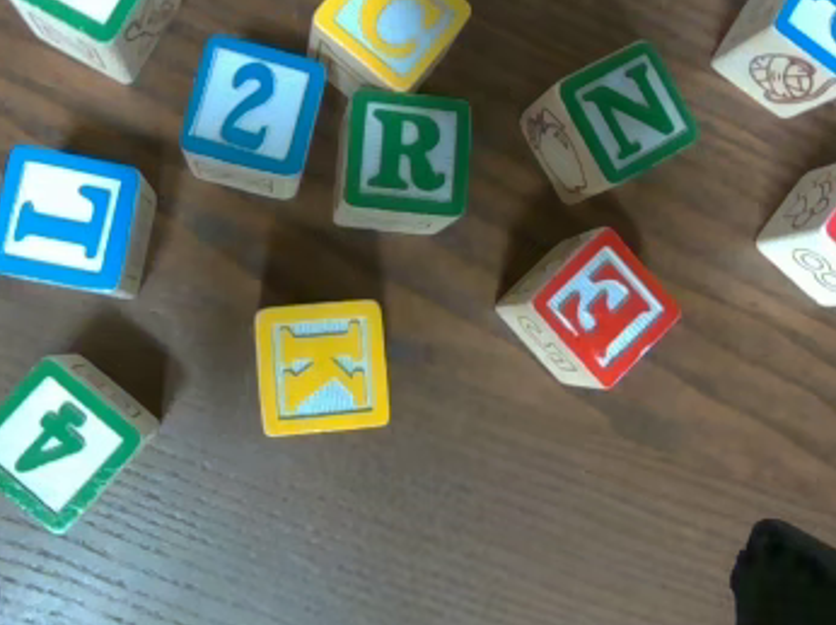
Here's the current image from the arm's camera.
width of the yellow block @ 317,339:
30 mm
